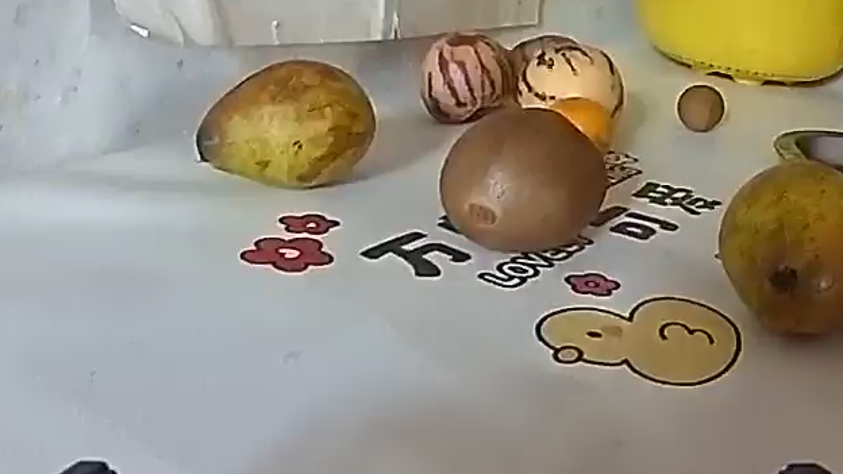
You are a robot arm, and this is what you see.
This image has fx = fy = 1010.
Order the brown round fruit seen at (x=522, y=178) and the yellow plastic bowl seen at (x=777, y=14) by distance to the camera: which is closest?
brown round fruit
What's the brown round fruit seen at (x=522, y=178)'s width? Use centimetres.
6
